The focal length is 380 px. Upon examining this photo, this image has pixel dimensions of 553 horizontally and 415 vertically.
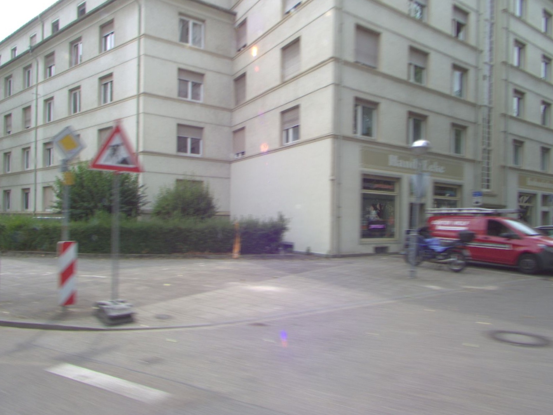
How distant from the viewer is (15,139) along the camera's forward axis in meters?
30.5

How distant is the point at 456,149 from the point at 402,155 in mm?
5685

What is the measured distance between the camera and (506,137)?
76.7 ft

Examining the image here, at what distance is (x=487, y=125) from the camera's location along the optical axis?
22797 mm

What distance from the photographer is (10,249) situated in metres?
14.8

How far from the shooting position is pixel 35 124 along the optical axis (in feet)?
93.2

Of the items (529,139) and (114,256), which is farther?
(529,139)

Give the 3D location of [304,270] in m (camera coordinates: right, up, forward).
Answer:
(0.84, -1.80, 11.21)

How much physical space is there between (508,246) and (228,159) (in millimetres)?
15202

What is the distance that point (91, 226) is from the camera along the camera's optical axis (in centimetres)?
1378

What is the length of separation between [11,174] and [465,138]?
33399 millimetres

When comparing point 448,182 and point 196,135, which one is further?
point 196,135

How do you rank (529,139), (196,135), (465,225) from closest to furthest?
(465,225) < (196,135) < (529,139)

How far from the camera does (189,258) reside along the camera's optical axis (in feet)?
44.3

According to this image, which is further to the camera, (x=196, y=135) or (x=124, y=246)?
(x=196, y=135)

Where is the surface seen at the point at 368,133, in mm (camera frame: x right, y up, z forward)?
(4135, 3171, 17369)

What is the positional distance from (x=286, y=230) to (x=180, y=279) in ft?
20.1

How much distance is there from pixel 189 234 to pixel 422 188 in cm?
801

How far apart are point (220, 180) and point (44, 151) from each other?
14.4 meters

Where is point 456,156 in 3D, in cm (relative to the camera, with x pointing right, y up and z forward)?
(950, 257, 2038)

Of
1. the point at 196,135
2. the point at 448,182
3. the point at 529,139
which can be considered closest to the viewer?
the point at 448,182

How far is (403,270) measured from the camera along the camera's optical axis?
12.4 meters

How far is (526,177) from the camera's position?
80.9 feet
